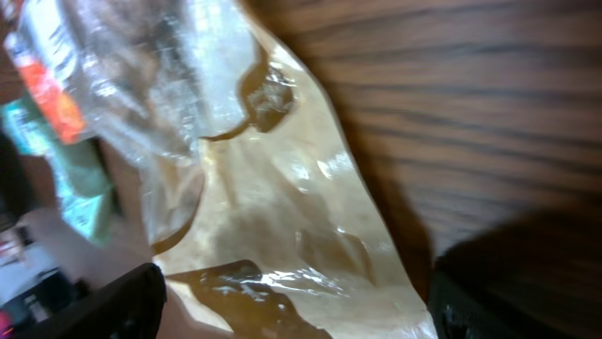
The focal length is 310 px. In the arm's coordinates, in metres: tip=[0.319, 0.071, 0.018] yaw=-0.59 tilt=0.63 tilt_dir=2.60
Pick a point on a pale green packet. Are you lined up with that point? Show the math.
Pale green packet: at (82, 185)
Where the gripper would land, going straight down: (329, 247)
Gap right in the picture ≈ -0.233 m
Gap up in the picture ≈ -0.050 m, after correcting for the viewing angle (in raw pixels, the point is above the landing spot)
Picture right, in the arm's axes = (cos(yaw), sin(yaw)) = (cos(-0.59), sin(-0.59)) = (0.831, -0.556)
Picture up, in the arm's axes = (-sin(yaw), cos(yaw)) = (0.556, 0.831)
Move = gap right × picture right + gap up × picture up = -0.233 × (0.831, -0.556) + (-0.050) × (0.556, 0.831) = (-0.221, 0.088) m
New position = tip + move = (0.319, 0.071) + (-0.221, 0.088) = (0.098, 0.159) m
Distance to move = √((-0.221)² + 0.088²) = 0.238 m
Lined up (within 0.02 m)? 0.238 ≥ 0.02, so no
